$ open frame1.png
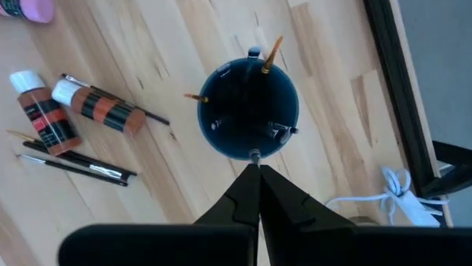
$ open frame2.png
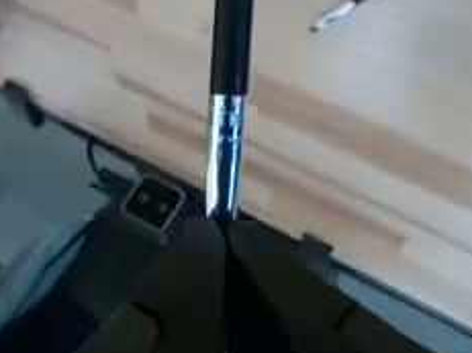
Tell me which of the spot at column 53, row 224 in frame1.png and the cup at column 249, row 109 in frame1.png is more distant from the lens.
I'd go with the spot at column 53, row 224 in frame1.png.
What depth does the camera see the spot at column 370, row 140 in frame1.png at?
It's roughly 35.9 centimetres from the lens.
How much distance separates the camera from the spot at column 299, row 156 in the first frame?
Looks like 35.1 centimetres.
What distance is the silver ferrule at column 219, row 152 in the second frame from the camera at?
That's 10.9 centimetres.
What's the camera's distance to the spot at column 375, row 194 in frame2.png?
About 45.4 centimetres.
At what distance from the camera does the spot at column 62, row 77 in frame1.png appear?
I'd say 30.1 centimetres.
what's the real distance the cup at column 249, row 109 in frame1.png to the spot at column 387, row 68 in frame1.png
Close to 23.8 centimetres.
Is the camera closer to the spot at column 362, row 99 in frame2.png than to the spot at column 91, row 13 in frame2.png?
yes
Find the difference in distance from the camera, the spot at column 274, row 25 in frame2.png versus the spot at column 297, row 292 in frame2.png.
The gap is 29.2 centimetres.
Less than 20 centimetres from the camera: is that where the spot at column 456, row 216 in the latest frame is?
no
